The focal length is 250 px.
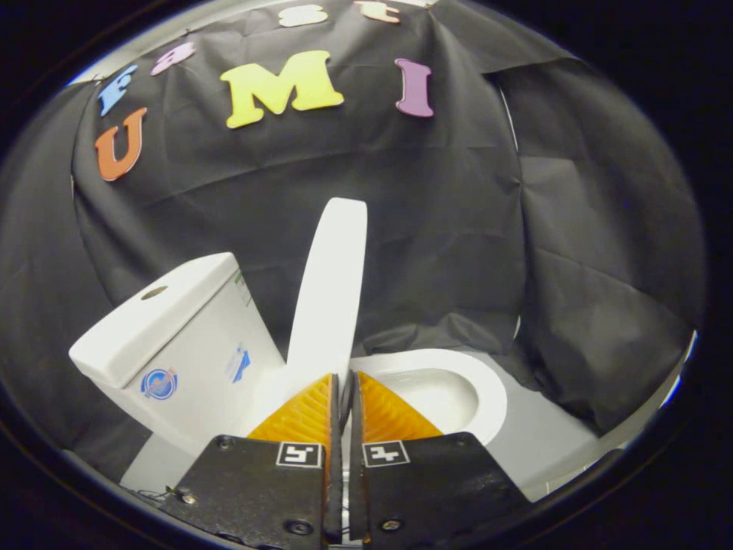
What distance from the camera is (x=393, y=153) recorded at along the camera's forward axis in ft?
2.567

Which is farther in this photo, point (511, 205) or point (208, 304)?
point (511, 205)

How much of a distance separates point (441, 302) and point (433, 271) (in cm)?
19.1

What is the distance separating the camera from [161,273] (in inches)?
30.63

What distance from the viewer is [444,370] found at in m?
0.513

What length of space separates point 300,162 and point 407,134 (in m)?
0.405

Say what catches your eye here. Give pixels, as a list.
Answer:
- pale floor (537, 442)

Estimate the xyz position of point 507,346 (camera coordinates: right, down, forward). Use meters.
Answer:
(0.744, 0.417, 1.076)

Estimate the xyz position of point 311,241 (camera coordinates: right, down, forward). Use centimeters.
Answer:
(-20.6, -14.7, 90.2)

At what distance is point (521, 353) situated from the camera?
39.39 inches

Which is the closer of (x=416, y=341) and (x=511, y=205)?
(x=511, y=205)

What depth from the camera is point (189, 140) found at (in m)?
0.579

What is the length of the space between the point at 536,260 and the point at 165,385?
1.114 meters

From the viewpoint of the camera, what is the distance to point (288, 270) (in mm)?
944

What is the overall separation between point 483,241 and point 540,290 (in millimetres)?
344

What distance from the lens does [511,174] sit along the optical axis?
0.760m

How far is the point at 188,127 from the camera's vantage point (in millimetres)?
547

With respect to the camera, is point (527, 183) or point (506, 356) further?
point (506, 356)
